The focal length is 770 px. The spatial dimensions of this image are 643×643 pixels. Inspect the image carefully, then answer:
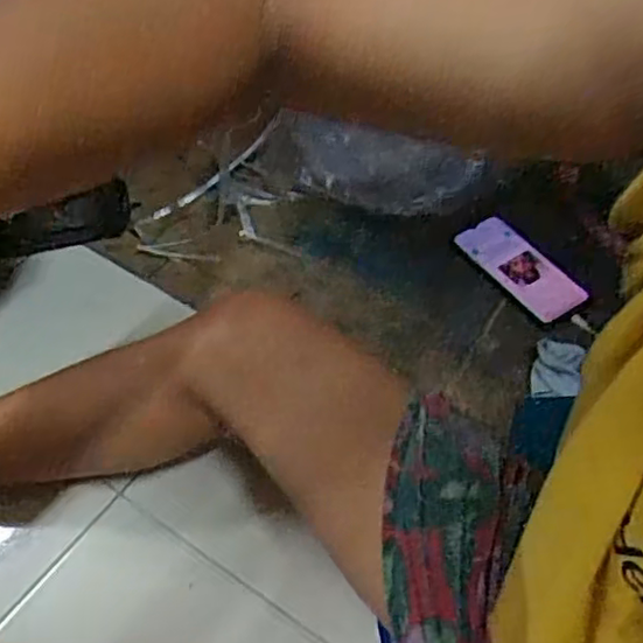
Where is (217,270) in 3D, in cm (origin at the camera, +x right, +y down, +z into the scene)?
(-12.0, -5.9, 88.4)

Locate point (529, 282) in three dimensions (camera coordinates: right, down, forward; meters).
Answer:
(0.237, -0.044, 0.889)

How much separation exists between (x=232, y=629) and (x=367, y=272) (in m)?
0.43

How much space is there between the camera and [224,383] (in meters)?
0.61

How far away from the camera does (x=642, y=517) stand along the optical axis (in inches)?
11.63

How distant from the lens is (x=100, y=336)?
84.0 cm

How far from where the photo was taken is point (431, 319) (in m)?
0.87

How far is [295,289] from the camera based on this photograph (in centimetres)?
88.3

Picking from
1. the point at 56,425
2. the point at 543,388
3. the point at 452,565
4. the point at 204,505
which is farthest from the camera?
the point at 543,388

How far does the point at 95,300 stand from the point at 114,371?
0.702 ft

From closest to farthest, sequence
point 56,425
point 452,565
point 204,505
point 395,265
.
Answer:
point 452,565 < point 56,425 < point 204,505 < point 395,265

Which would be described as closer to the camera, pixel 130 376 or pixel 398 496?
pixel 398 496

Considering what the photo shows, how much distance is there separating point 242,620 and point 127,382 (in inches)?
8.66

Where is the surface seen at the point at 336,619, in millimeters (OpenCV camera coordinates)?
(12, 246, 645)

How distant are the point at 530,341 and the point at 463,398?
0.349 ft

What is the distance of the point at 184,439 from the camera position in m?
0.65

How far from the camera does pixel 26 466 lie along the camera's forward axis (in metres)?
0.64

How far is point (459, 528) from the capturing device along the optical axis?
0.55 m

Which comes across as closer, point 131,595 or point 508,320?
point 131,595

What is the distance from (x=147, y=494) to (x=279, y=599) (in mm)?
151

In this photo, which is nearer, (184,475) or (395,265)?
(184,475)

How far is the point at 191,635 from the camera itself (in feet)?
2.08

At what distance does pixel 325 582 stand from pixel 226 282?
1.189 feet
